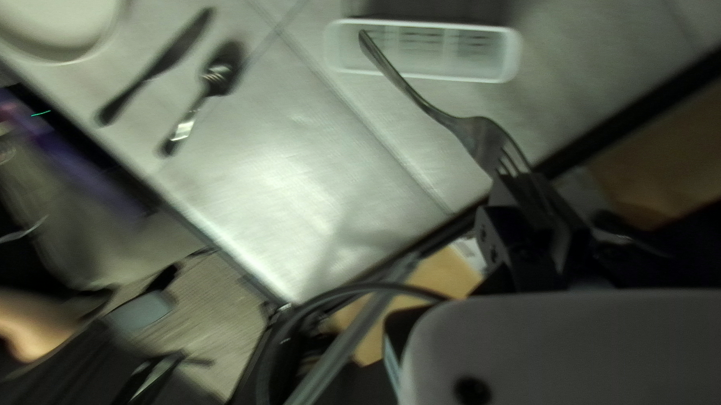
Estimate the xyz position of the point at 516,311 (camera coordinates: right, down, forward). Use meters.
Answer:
(0.032, 0.022, 0.081)

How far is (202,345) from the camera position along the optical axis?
7.227 feet

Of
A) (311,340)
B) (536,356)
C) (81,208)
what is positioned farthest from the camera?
(81,208)

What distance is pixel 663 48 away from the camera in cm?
40.5

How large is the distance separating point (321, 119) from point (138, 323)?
2.937 ft

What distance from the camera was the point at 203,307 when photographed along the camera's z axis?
2042 mm

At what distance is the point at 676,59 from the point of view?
0.408 m

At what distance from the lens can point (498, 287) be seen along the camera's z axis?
0.111 meters

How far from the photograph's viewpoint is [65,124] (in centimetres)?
56.5

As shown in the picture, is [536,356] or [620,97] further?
[620,97]

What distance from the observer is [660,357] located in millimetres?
71

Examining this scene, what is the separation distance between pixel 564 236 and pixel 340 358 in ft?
1.461

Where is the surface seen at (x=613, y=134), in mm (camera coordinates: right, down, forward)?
(279, -72, 441)

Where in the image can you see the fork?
(428,107)

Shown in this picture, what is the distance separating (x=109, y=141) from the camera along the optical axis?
1.860 feet

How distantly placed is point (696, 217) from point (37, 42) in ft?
2.724

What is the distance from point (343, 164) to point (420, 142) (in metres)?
0.102

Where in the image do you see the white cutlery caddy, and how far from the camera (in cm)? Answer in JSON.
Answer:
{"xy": [423, 51], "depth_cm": 36.5}
